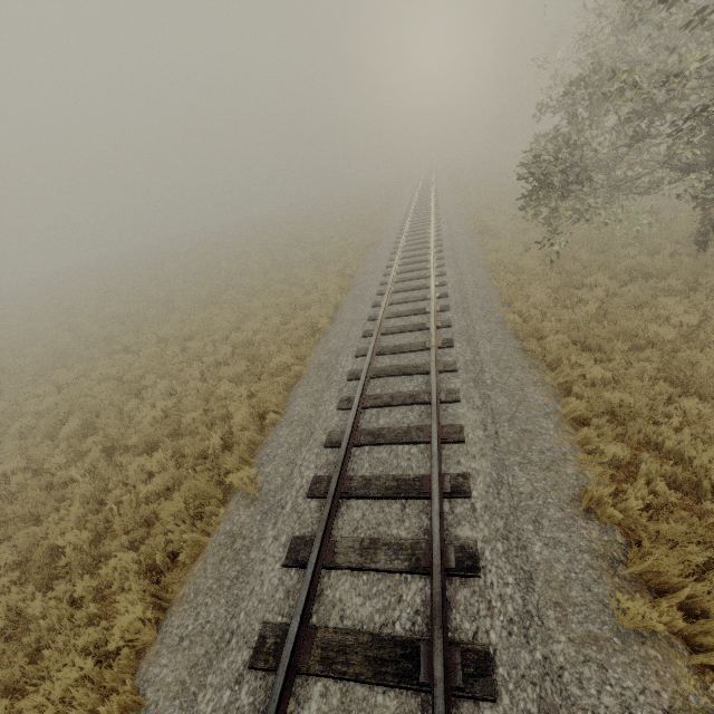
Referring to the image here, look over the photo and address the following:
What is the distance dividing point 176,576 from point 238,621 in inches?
76.9

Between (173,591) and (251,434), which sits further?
(251,434)

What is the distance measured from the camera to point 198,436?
26.0 ft

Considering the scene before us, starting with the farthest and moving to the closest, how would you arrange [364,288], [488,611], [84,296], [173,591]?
[84,296] > [364,288] > [173,591] > [488,611]

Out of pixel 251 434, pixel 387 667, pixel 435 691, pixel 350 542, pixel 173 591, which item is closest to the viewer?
pixel 435 691

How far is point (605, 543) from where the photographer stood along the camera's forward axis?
4.34 m

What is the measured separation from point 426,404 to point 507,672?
417cm

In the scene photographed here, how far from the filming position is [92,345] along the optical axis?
17156 mm

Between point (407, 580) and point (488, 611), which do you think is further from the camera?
point (407, 580)

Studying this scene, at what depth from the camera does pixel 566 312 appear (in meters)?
9.39

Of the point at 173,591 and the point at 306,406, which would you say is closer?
the point at 173,591

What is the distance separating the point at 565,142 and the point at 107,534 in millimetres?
13538

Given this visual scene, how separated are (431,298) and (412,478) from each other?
677 cm

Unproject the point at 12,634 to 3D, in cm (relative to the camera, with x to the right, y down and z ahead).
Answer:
(-508, 409, 527)

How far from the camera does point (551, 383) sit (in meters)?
7.41

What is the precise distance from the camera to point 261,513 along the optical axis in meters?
5.78

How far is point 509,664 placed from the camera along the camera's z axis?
3.41 m

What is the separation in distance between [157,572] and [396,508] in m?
4.17

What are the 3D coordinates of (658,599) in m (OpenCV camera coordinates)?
(3.27, 2.63, 3.87)

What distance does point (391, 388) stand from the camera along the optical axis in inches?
305

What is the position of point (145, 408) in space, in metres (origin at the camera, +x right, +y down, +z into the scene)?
(-5.70, 1.40, 9.62)

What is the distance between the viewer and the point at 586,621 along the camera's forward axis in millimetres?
3672
